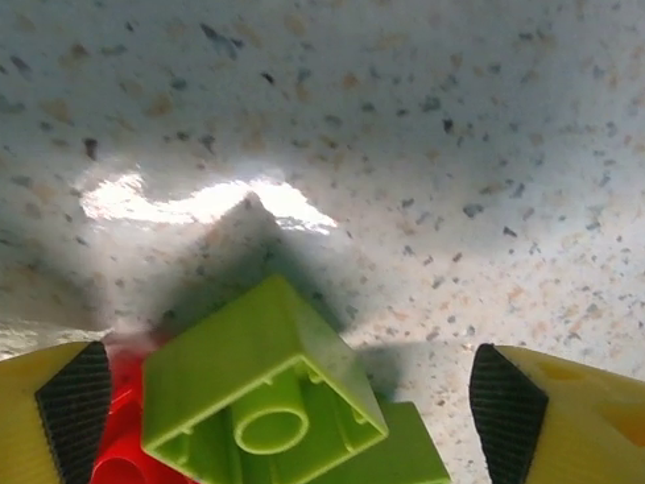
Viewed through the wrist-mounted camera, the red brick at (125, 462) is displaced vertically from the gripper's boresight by 0.020 metres down.
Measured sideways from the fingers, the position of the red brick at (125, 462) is 0.032 metres to the left.
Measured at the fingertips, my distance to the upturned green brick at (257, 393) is 0.009 metres.
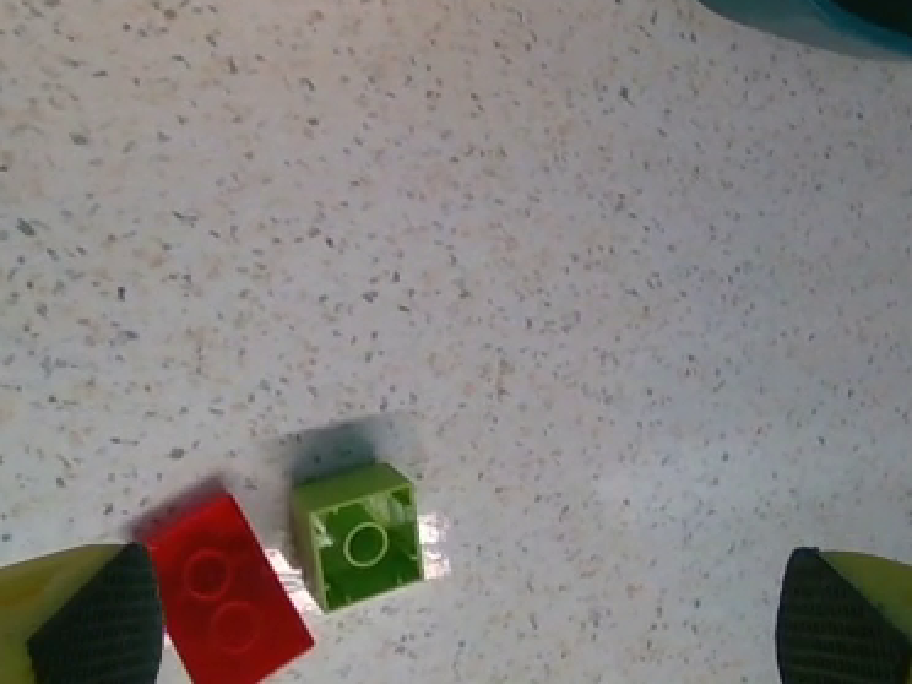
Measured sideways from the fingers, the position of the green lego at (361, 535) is 0.031 metres to the left.
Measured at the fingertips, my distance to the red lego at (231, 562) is 0.183 metres.
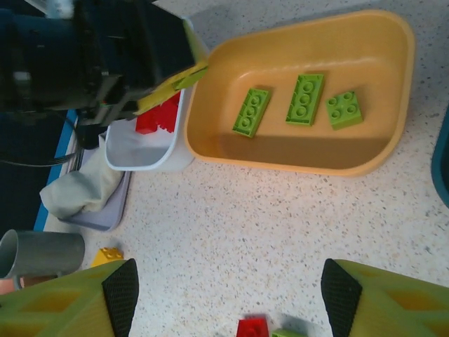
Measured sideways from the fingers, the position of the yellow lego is 0.196 metres to the left.
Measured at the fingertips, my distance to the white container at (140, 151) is 0.435 metres.
